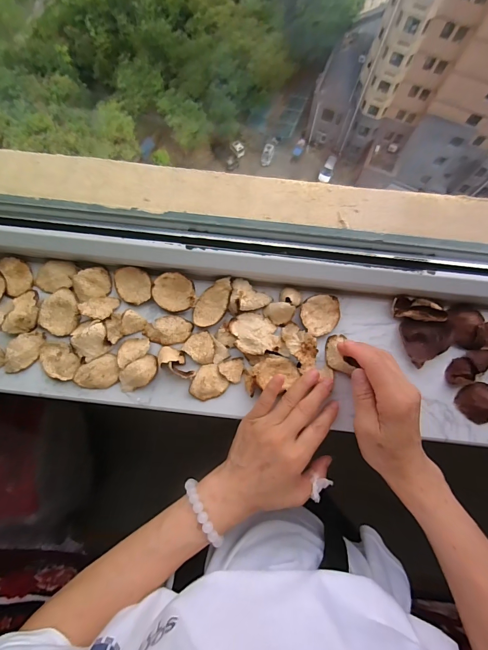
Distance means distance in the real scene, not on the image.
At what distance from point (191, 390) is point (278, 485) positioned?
13.0 centimetres

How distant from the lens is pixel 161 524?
32.6 centimetres

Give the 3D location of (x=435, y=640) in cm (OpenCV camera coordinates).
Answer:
(16.6, 27.3, 29.3)

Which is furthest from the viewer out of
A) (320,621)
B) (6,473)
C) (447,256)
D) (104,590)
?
(6,473)

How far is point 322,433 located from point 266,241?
0.689 ft

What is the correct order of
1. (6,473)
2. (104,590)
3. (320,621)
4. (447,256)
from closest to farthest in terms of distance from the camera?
(320,621)
(104,590)
(447,256)
(6,473)

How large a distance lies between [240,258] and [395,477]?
264mm

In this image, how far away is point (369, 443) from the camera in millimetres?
310

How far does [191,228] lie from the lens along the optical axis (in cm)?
37.6

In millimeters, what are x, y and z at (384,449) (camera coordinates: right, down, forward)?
(125, 111, 302)

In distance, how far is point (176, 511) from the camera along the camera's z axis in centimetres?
33.2

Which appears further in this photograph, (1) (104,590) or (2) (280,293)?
(2) (280,293)

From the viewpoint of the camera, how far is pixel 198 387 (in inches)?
14.44

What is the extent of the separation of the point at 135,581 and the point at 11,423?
2.143ft

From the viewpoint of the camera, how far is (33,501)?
2.510 feet

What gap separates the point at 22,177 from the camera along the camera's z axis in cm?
44.2

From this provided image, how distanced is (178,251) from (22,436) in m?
0.698

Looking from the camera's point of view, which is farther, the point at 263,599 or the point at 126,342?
the point at 126,342

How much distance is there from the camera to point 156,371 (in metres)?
0.375

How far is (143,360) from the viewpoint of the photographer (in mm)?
375

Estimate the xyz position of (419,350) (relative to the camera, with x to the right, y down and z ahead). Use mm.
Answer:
(194, 28, 375)

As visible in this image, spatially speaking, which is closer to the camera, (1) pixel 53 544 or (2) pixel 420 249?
(2) pixel 420 249

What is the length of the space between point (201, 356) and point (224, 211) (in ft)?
0.630
